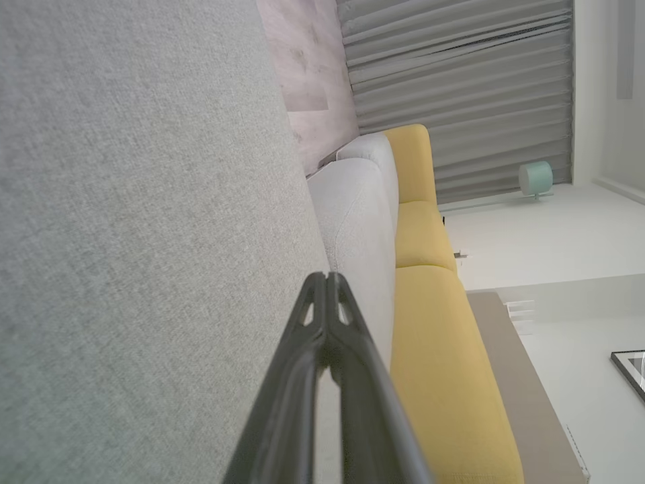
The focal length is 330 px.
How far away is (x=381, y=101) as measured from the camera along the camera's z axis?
11.183ft

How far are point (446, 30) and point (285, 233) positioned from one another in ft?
11.890

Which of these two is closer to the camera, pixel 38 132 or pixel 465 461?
pixel 38 132

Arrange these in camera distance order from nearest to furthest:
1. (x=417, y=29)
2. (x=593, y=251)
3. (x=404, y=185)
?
(x=593, y=251)
(x=404, y=185)
(x=417, y=29)

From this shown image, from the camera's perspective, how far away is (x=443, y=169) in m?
3.533

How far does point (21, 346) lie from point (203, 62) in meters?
0.182

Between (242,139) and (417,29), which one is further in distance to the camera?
(417,29)

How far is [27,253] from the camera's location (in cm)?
9.7

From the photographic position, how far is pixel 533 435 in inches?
41.77

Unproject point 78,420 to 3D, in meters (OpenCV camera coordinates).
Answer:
(-0.081, 0.059, 0.103)

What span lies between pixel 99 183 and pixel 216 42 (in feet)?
0.513

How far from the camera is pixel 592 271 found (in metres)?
1.837

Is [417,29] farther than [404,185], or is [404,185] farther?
[417,29]

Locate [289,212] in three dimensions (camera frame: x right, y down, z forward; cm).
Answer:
(-3.0, -2.7, 30.0)

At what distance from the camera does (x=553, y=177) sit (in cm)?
335.9

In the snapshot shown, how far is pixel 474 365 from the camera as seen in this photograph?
1.031m

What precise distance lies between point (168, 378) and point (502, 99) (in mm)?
3831

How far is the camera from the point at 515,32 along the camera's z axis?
2977 millimetres

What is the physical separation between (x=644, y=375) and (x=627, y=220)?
141.3 cm

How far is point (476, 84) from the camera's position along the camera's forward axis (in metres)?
3.190

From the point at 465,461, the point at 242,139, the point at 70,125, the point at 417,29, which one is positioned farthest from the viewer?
the point at 417,29

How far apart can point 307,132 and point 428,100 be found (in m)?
2.143

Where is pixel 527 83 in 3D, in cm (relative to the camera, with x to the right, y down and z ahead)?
(193.7, -150.9, 310.2)
